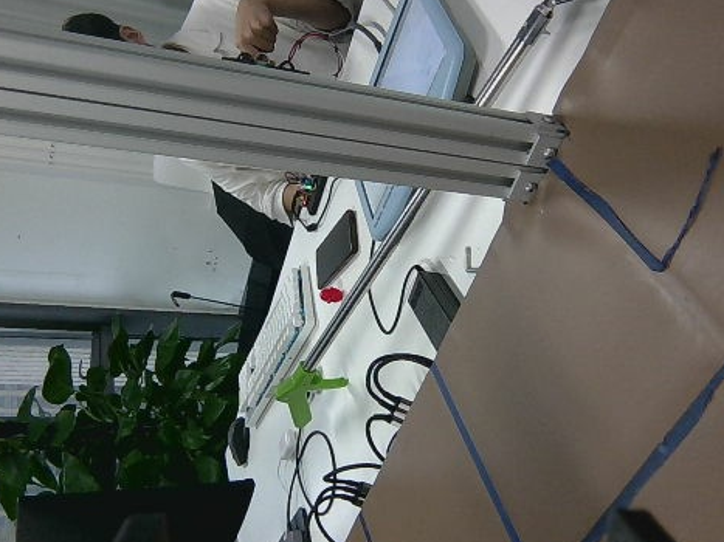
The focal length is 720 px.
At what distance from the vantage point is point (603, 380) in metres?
0.493

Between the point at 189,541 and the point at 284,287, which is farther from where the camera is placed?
the point at 284,287

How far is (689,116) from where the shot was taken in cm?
44.2

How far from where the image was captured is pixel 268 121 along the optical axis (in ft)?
1.511

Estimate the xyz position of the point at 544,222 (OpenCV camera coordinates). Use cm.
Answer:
(14.0, -3.7, 55.8)

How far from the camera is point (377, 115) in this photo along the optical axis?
0.482 meters

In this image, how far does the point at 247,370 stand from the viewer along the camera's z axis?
1553mm

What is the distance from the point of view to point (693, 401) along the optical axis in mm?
425

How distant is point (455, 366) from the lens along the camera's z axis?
666 millimetres

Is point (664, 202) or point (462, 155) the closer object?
point (664, 202)

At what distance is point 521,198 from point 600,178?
7.0 centimetres

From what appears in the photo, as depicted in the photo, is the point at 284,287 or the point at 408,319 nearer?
the point at 408,319

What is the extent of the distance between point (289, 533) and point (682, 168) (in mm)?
980

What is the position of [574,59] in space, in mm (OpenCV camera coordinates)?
(192, -191, 660)

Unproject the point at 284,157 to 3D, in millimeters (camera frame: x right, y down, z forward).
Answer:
(-52, -76, 480)

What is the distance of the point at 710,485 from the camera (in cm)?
40.9

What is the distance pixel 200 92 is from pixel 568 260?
285 millimetres

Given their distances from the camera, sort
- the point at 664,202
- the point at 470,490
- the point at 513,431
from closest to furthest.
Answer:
the point at 664,202
the point at 513,431
the point at 470,490

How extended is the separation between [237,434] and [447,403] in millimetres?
1028

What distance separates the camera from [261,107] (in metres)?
0.458

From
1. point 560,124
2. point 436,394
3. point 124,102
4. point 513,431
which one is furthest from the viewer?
point 436,394

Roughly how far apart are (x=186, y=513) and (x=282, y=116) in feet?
2.398

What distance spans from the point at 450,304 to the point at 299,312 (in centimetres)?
48.9
